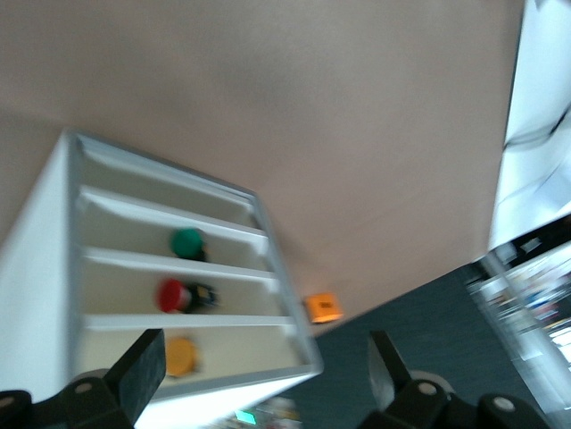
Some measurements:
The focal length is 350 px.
**Question:** The green button near (187, 242) or the red button near (174, 295): which is farther from the fingertips of the gripper?
**Answer:** the green button

**Question:** quick one: in the image, would the green button near (187, 242) go down or up to get to the orange-capped button near (180, 356)?
**Answer:** down

**Question:** Toward which side of the image, left or right, must the orange-capped button near (180, 356) move to be horizontally centred?
**Answer:** right

**Question:** Would the fingertips overshoot the orange-capped button near (180, 356) if the gripper advanced 47 cm? (yes/no)
**Answer:** yes

